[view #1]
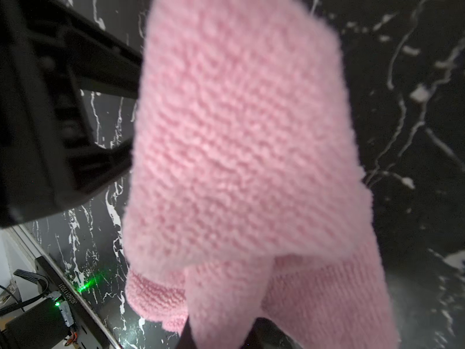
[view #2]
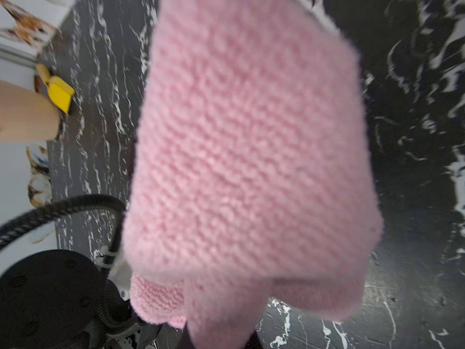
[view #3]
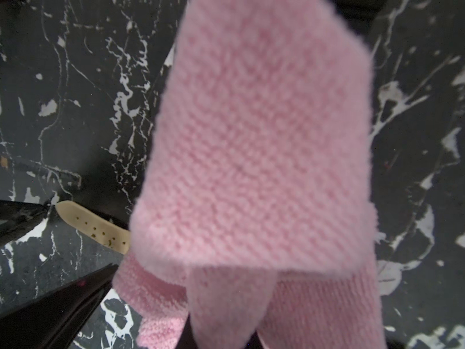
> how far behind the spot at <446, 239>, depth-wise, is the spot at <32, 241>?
3.8 cm
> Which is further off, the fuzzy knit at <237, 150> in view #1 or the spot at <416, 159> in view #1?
the spot at <416, 159> in view #1
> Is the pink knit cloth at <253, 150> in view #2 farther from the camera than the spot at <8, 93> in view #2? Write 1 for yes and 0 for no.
0
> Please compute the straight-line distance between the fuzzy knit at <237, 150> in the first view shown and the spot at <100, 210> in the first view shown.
20.9 cm
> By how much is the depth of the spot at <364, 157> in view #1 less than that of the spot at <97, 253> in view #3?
3.7 cm
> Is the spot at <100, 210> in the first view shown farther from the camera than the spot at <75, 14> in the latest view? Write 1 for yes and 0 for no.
1
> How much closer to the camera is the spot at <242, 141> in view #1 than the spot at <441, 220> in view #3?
4.4 cm
